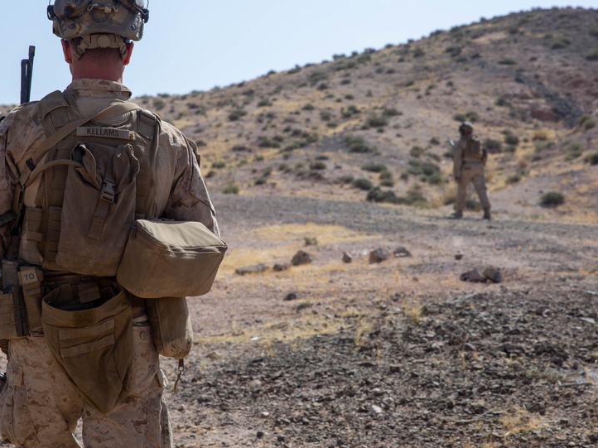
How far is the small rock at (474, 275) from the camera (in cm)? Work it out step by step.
Edges: (459, 277), (486, 277)
Actual span ≈ 31.5 cm
Span in pixels = 486 - 459 = 27 px
Focal length ≈ 700 px
Depth = focal length * actual span / span in pixels = 700 * 31.5 / 27 = 816.7 cm
